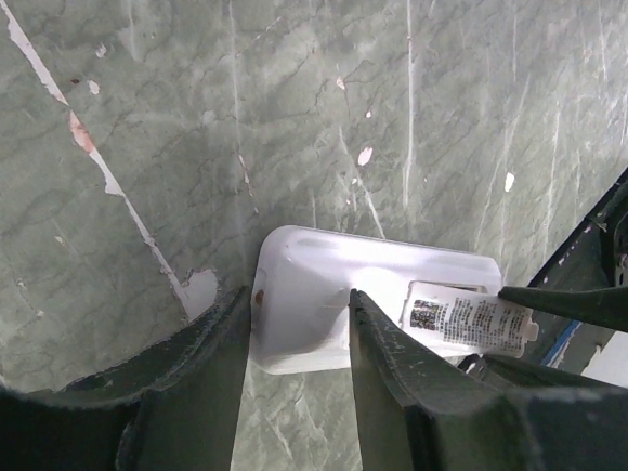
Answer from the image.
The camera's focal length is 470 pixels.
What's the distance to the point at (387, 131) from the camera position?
About 7.2 inches.

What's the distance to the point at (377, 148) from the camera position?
About 7.2 inches.

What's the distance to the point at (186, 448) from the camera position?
About 3.1 inches.

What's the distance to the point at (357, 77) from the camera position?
About 6.6 inches.

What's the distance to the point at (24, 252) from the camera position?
About 4.5 inches.

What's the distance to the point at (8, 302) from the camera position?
About 4.5 inches.

